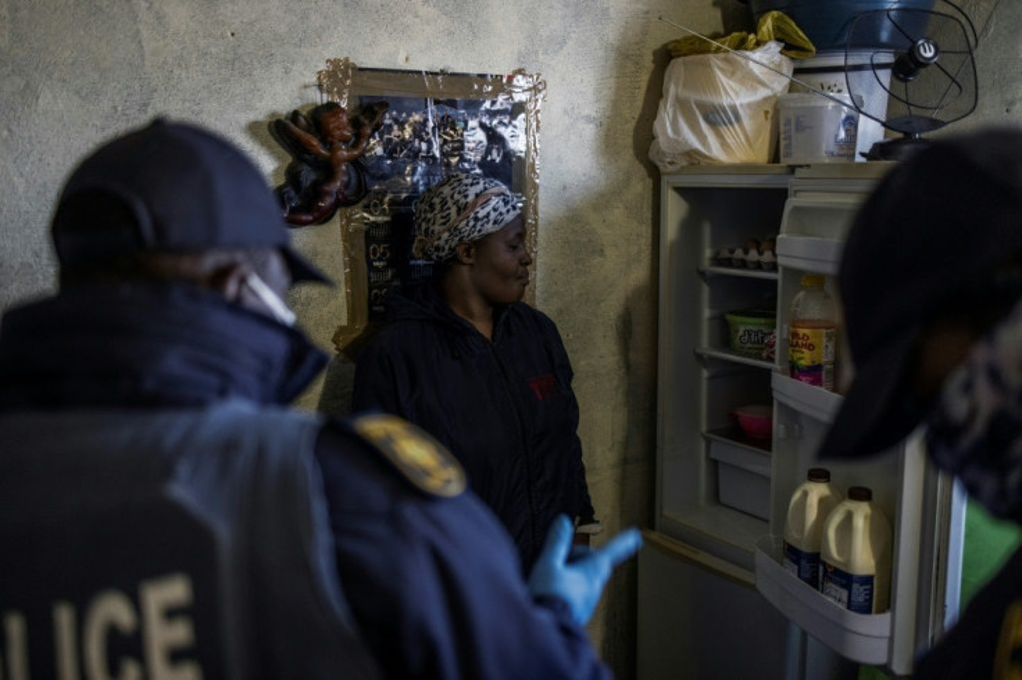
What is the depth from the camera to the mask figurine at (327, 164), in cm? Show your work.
Edge pixels: (328, 101), (328, 222)
Real size parallel to the image plane ≈ 26.8 cm
Apparent size = 222 - 101 = 121 px
Focal length ≈ 1010 px
Depth = focal length · real size / apparent size = 1010 · 26.8 / 121 = 223.7 cm
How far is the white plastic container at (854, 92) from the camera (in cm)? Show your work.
Edge pixels: (843, 49), (843, 161)
Real size parallel to the image plane ≈ 27.6 cm
Apparent size = 161 - 49 = 112 px
Depth = focal length · real size / apparent size = 1010 · 27.6 / 112 = 248.9 cm
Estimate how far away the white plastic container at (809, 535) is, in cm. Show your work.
Edge pixels: (821, 467), (796, 576)
Real size parallel to the image plane ≈ 22.5 cm
Apparent size = √((821 - 796)² + (576 - 467)²) = 112 px
Depth = focal length · real size / apparent size = 1010 · 22.5 / 112 = 202.9 cm
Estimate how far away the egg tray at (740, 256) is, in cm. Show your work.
Edge pixels: (712, 257), (776, 257)
Real size parallel to the image plane ≈ 16.4 cm
Apparent size = 776 - 712 = 64 px
Depth = focal length · real size / apparent size = 1010 · 16.4 / 64 = 258.8 cm
